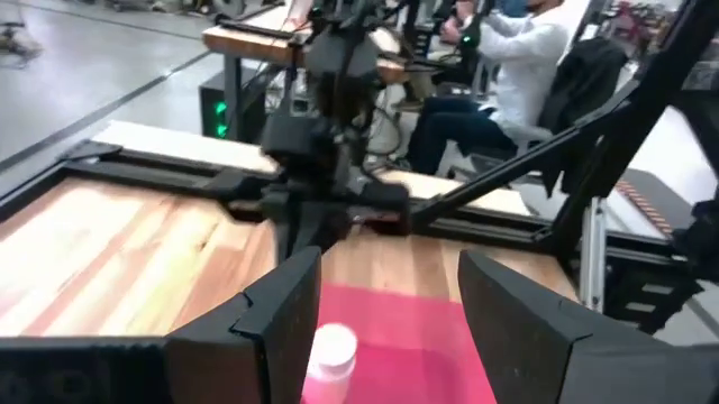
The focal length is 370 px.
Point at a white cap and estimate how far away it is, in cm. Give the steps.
Position in the image: (335, 338)
Edges: (329, 375), (339, 323)
Apparent span = sqrt((339 - 329)^2 + (375 - 323)^2) = 53 px
Real span: about 4.0 cm
Distance from the camera = focal length * real span / apparent span = 370 * 4.0 / 53 = 27.9 cm
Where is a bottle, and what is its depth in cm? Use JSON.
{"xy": [330, 366], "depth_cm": 27.4}
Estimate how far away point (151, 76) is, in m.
3.19
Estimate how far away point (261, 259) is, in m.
0.45
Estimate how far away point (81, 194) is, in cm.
48.7
